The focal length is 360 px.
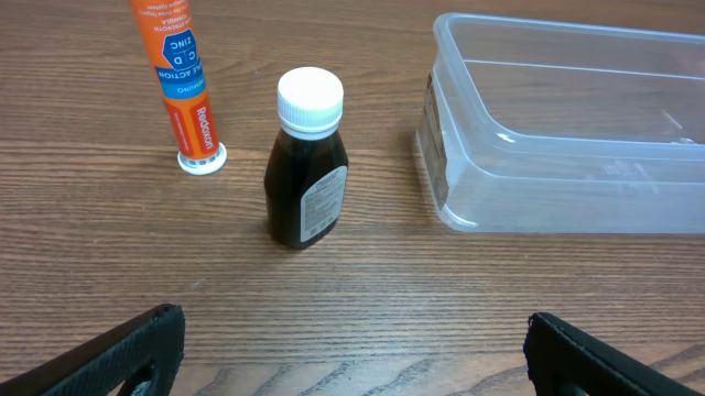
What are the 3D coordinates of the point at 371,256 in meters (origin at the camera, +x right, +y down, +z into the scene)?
(0.011, 0.038, 0.235)

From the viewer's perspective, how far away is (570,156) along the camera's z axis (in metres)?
0.185

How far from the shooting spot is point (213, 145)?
0.250 meters

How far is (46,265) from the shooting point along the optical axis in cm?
20.4

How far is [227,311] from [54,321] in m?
0.087

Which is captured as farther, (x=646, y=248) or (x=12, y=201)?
(x=646, y=248)

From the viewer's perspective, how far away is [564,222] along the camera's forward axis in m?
0.255

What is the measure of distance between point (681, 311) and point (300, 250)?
26.0 centimetres

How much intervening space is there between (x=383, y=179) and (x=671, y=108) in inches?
10.91

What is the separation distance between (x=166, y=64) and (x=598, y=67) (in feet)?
1.033

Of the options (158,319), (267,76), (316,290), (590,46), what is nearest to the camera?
(158,319)

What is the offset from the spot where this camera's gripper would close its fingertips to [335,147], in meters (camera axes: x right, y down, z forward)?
(-0.009, -0.059, 0.083)

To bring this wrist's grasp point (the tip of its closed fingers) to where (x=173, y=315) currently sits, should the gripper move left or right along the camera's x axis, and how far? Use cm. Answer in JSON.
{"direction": "left", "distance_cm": 4.5}

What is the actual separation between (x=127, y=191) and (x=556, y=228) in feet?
0.999

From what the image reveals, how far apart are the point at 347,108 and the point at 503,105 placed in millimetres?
138

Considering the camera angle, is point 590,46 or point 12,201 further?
point 590,46

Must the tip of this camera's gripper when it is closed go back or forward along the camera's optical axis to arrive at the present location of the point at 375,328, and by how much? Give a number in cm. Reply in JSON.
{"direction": "forward", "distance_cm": 11.1}

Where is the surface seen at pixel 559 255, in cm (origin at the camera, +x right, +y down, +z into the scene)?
(14.7, 4.1, 25.6)

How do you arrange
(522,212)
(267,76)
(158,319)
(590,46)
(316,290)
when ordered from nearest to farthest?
(158,319)
(316,290)
(522,212)
(590,46)
(267,76)

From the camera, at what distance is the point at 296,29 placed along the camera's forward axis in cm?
40.3

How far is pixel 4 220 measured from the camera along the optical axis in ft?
0.714

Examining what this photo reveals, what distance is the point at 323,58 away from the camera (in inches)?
14.65

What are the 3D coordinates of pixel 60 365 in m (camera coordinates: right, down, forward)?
(-0.051, 0.029, 0.061)

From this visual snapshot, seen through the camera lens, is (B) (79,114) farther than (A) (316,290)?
Yes

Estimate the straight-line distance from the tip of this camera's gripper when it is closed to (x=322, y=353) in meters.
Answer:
0.113

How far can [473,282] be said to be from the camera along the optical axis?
0.233m

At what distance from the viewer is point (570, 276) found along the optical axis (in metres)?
0.246
